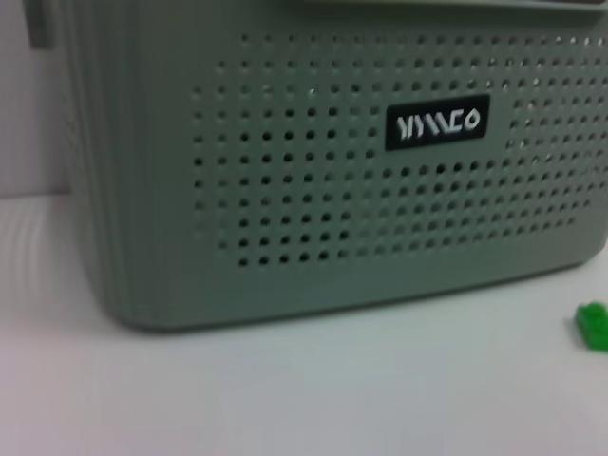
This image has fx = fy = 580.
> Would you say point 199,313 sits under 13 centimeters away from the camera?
No
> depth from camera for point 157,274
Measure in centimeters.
27.8 centimeters
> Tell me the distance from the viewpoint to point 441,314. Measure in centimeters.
32.7 centimeters
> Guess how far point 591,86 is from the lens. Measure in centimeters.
31.7 centimeters
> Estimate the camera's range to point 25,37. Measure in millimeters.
424 millimeters
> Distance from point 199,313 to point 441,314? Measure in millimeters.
135 millimeters
